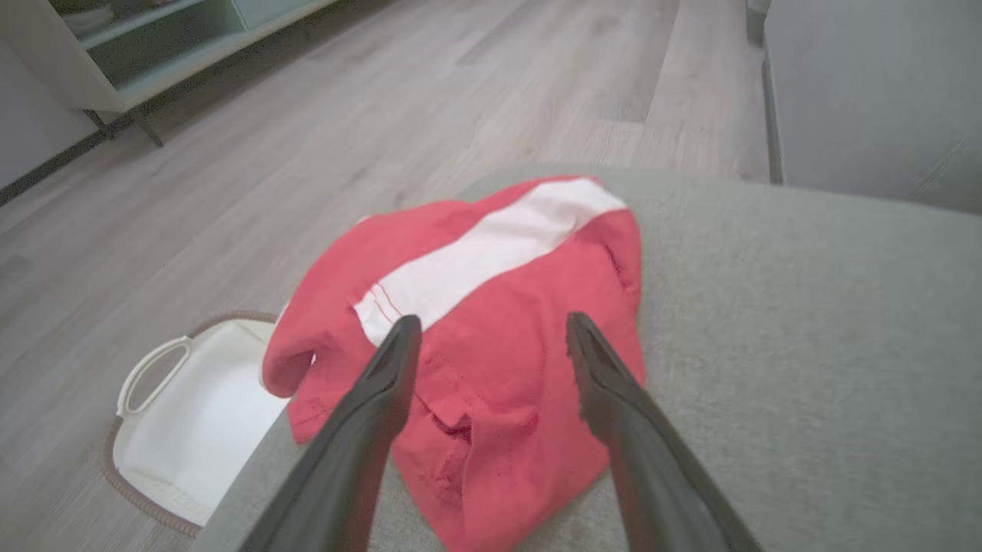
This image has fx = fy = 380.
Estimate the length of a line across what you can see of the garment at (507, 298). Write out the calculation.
True size: about 17.5 cm
Opposite edges: (393, 458), (594, 178)
Size in pixels = sqrt((594 - 393)^2 + (458 - 178)^2) = 345 px
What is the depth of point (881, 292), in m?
0.178
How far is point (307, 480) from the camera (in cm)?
6.2
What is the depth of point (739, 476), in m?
0.139
